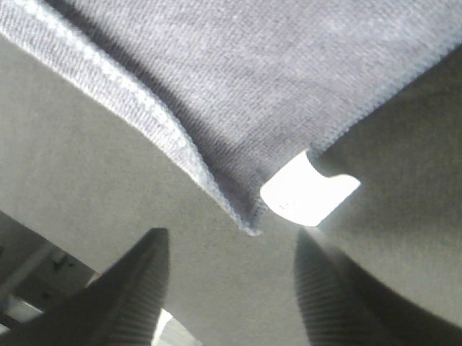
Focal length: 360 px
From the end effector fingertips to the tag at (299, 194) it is 3.4 centimetres.
